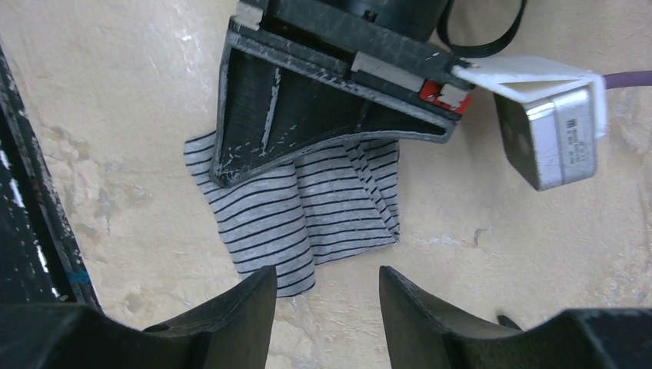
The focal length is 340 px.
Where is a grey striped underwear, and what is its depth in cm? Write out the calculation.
Pixel: (311, 214)
Opposite edges: (213, 213), (398, 220)
Span in pixels = √((398 − 213)² + (220 − 213)²) = 185 px
Physical span ≈ 10.8 cm
Depth = focal length × physical span / span in pixels = 340 × 10.8 / 185 = 19.8 cm
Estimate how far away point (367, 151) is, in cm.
19.2
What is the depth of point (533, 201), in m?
0.206
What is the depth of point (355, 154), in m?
0.192
